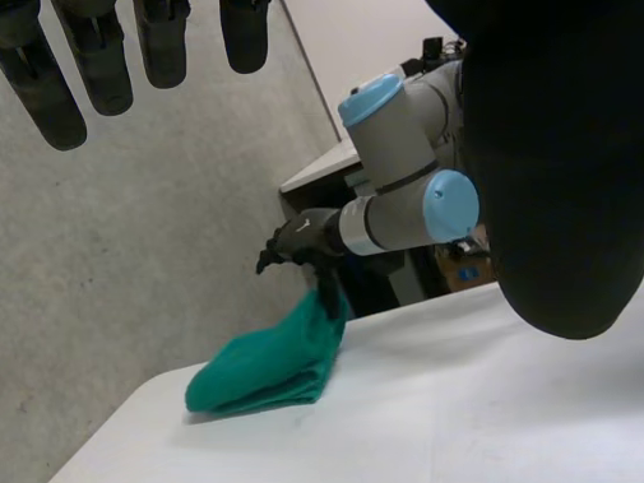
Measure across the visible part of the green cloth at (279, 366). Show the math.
Actual size ≈ 20.8 cm
Endpoints: (206, 412), (344, 327)
Apparent size = √((344 − 206)² + (412 − 327)²) = 162 px
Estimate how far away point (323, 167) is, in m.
1.779
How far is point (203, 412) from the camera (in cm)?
67.6
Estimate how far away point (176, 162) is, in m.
1.243
